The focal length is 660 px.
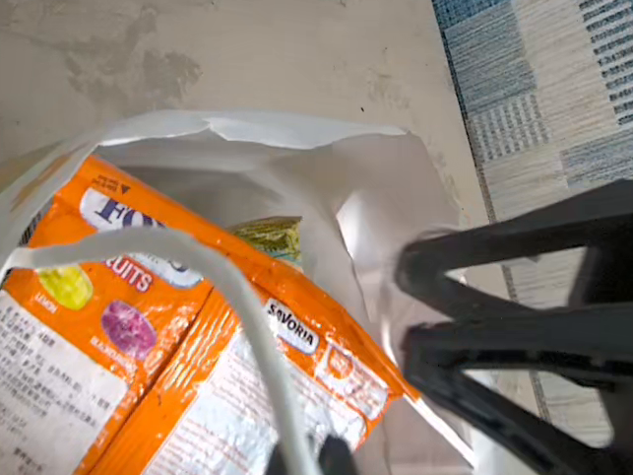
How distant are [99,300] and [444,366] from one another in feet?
0.337

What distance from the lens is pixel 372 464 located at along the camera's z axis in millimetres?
282

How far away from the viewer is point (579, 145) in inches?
33.81

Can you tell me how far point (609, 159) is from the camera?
838 mm

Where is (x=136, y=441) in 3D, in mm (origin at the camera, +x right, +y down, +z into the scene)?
(-56, 56, 218)

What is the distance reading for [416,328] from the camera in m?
0.186

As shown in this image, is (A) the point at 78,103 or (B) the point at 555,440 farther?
(A) the point at 78,103

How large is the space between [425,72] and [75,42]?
518mm

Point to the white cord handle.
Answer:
(284, 406)

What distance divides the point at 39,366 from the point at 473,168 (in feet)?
2.506

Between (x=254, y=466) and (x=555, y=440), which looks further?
(x=254, y=466)

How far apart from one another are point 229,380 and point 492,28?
2.679 ft

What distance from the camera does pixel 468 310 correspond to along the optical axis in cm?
22.5

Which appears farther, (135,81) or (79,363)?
(135,81)

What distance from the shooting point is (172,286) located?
212 mm

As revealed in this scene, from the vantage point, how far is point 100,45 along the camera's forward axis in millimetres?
480

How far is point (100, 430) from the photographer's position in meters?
0.214

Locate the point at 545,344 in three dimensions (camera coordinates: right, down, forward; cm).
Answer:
(5.8, 2.4, 17.5)
